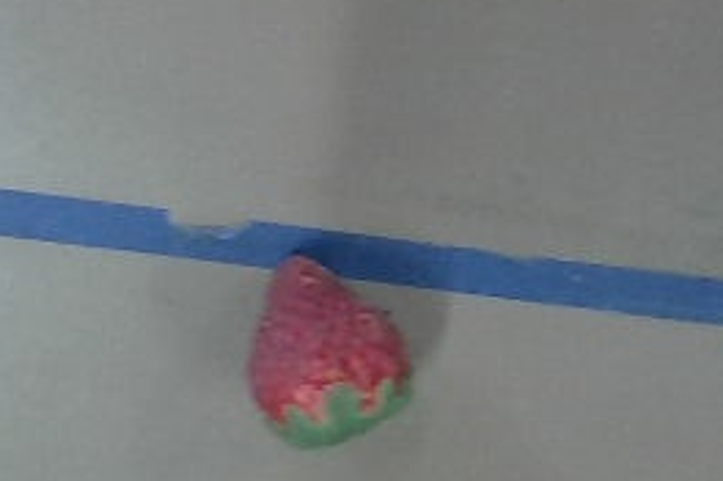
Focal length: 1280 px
the red strawberry at pixel <328, 353> span across (meters) = 0.029
lens-to-red strawberry at pixel <328, 353> distance (meters) = 0.235
